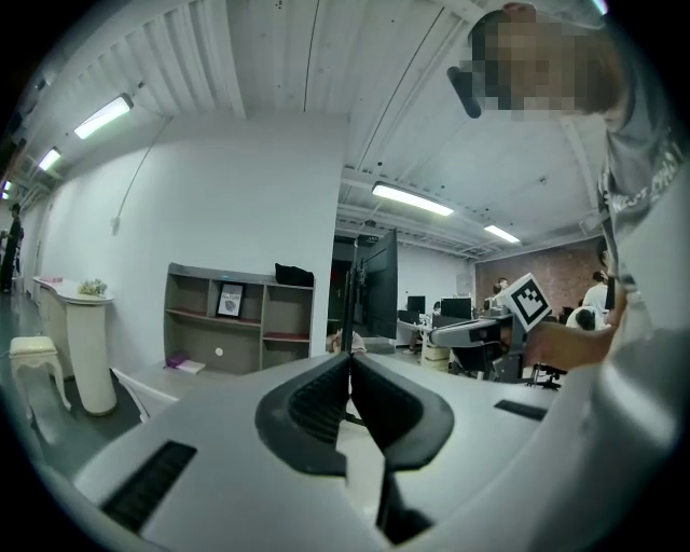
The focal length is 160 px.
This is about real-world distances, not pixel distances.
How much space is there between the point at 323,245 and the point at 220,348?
0.919 m

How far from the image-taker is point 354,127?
53.58 inches

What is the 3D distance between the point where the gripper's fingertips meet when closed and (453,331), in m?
0.174

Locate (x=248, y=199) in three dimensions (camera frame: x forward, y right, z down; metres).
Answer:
(0.938, -0.670, -0.504)

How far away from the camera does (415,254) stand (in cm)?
401.4

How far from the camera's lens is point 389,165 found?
1.866m

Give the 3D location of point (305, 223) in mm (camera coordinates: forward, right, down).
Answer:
(1012, -278, -333)

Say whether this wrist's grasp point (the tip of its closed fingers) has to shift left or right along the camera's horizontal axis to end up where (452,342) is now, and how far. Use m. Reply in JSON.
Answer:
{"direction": "right", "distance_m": 0.143}

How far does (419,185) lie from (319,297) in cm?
229.6

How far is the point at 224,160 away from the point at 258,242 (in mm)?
783

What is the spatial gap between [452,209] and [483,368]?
236.9 cm

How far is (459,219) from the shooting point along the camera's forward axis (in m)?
2.779

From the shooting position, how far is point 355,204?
276.6 centimetres

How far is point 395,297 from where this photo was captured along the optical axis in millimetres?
968

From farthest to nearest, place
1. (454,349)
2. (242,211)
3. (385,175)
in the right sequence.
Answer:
(385,175) → (242,211) → (454,349)

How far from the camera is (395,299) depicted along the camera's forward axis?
962 mm

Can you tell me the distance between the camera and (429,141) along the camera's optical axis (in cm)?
139.1

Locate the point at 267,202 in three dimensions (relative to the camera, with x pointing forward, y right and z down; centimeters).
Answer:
(96.7, -53.5, -48.4)

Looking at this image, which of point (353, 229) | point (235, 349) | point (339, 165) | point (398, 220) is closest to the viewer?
point (235, 349)

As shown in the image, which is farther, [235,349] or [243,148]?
[243,148]

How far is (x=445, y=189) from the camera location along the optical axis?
2.136 meters

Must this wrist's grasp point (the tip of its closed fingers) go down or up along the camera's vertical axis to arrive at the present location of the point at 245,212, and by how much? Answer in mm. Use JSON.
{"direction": "up", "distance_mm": 459}

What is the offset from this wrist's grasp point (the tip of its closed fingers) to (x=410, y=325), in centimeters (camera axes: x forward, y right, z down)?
(301.9, 124.8, 97.1)

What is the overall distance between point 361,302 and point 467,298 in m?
1.682

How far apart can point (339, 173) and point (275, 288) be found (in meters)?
0.954

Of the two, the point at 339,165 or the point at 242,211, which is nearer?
the point at 242,211

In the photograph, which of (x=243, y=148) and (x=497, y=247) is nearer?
(x=243, y=148)
